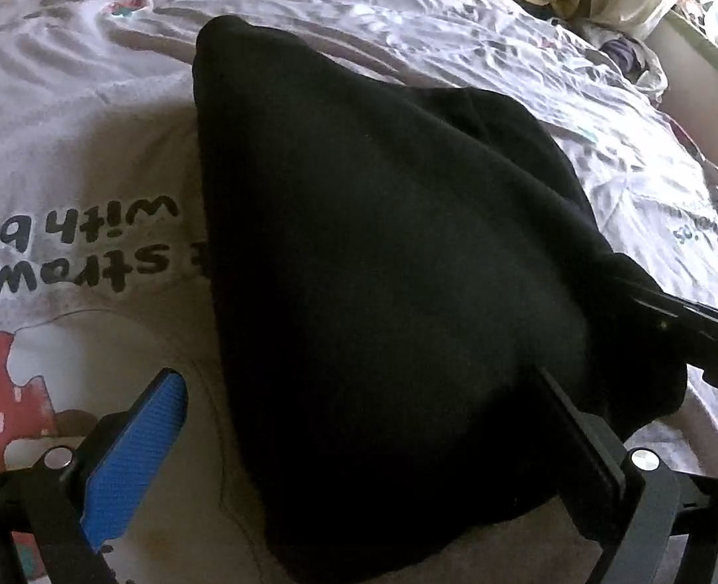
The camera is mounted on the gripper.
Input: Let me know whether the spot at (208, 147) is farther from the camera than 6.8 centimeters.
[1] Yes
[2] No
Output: [1]
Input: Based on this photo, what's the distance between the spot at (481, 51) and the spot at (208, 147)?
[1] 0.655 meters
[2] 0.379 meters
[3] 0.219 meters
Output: [2]
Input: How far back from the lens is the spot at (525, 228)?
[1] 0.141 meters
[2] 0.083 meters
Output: [1]
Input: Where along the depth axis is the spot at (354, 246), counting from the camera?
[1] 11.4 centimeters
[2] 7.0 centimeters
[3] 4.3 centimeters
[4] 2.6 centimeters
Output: [1]
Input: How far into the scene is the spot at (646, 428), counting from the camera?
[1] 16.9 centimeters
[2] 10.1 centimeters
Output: [1]
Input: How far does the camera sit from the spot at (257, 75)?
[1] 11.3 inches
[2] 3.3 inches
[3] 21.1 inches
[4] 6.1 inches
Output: [4]
